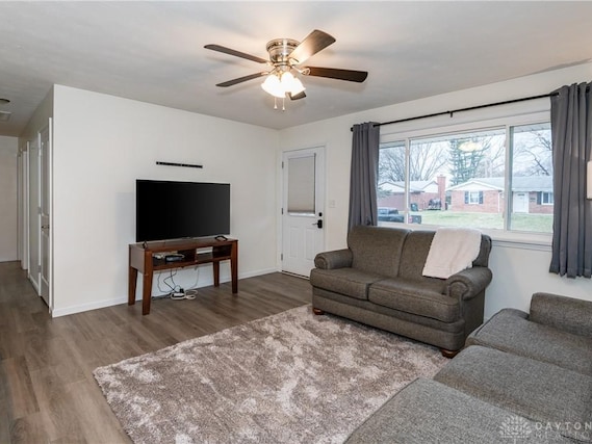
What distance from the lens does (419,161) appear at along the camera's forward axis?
424cm

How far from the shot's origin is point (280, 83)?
2.43 m

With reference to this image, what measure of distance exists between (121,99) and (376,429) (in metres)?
4.14

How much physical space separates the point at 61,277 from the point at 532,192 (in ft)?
16.0

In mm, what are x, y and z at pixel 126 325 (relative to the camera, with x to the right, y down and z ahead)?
(-1686, 1032, 3318)

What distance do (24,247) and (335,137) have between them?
17.9 ft

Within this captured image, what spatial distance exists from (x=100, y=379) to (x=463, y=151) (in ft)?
13.2

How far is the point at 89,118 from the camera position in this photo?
12.0ft

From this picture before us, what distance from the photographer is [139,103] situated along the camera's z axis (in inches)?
159

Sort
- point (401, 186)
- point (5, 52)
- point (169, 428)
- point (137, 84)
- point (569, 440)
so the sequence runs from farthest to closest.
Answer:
1. point (401, 186)
2. point (137, 84)
3. point (5, 52)
4. point (169, 428)
5. point (569, 440)

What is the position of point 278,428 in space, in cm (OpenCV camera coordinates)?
(-10, 115, 189)

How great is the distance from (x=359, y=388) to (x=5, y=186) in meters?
7.33

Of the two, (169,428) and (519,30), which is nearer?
(169,428)

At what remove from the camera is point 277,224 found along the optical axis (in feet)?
19.1

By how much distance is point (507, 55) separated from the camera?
113 inches

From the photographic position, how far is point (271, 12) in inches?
84.7

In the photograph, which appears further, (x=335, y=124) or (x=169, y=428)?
(x=335, y=124)

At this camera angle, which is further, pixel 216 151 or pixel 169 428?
pixel 216 151

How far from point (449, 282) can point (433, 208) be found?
1468 mm

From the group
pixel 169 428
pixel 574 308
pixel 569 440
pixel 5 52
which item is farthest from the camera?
pixel 5 52

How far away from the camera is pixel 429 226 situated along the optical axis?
4.12 m

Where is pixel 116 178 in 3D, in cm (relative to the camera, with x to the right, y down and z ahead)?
(-211, -51, 391)

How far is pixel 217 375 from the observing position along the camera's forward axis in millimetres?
2418
